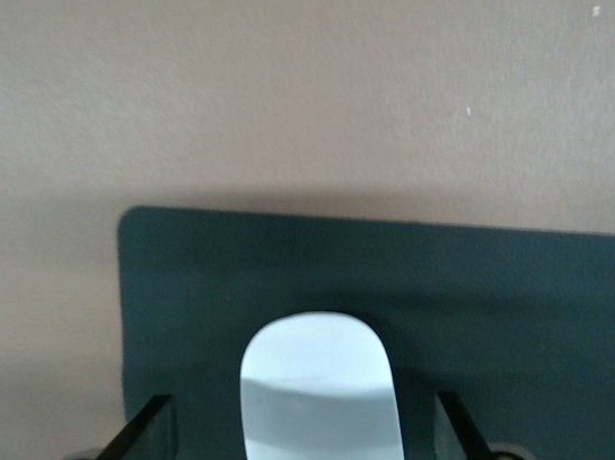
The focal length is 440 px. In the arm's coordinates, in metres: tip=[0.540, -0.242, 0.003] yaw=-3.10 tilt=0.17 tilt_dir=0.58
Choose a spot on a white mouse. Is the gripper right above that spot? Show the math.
White mouse: at (322, 413)
Spot straight below the gripper: (307, 401)
Offset right in the picture: about 0.007 m
Offset up in the picture: about 0.000 m
Picture right, in the arm's axes = (cos(yaw), sin(yaw)) = (cos(-3.10), sin(-3.10)) = (-0.999, -0.042)
Picture up, in the arm's axes = (-sin(yaw), cos(yaw)) = (0.042, -0.999)
Move = offset right * picture right + offset up * picture up = 0.007 * (-0.999, -0.042) + 0.000 * (0.042, -0.999) = (-0.007, 0.000) m
Goal = tip + move = (0.540, -0.242) + (-0.007, 0.000) = (0.533, -0.242) m
Distance to move = sqrt((-0.007)^2 + 0.000^2) = 0.007 m
Lined up (within 0.02 m)? 0.007 < 0.02, so yes
